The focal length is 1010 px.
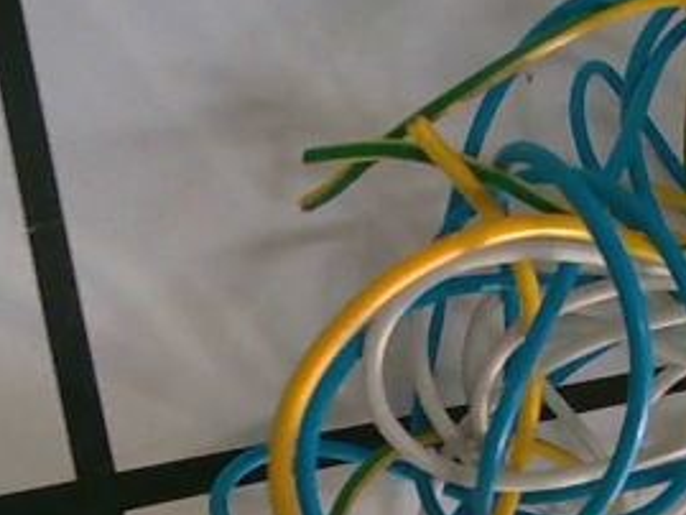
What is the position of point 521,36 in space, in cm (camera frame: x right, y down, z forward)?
(2.4, -2.9, 14.0)

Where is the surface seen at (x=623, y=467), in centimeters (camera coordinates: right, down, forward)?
(2.4, 1.8, 8.4)

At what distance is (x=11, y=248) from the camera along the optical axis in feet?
0.343

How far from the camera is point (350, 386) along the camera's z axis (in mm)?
114

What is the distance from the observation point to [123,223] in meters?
0.110

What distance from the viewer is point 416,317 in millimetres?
119

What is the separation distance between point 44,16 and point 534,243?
0.060m

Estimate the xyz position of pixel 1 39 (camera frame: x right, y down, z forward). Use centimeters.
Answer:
(-3.5, -2.2, 11.1)

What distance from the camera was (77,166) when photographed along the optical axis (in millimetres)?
110

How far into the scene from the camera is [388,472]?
0.114 metres

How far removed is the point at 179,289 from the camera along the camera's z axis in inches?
4.35

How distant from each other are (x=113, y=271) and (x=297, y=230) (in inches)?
0.85

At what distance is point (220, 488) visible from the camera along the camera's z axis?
0.104 metres

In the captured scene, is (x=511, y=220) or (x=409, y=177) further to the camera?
(x=409, y=177)

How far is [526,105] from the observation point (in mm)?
137

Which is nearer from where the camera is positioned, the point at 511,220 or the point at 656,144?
the point at 511,220

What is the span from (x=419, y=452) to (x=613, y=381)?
0.044 metres

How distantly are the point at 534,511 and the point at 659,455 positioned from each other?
0.030m

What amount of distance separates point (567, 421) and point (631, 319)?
0.046 meters
